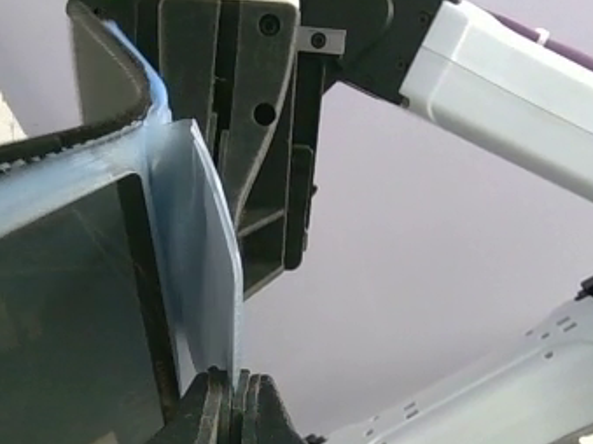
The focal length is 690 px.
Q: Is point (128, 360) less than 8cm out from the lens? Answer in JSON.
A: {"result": false}
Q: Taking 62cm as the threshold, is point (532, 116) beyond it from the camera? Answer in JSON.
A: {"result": false}
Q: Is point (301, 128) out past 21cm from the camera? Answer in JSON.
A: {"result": true}
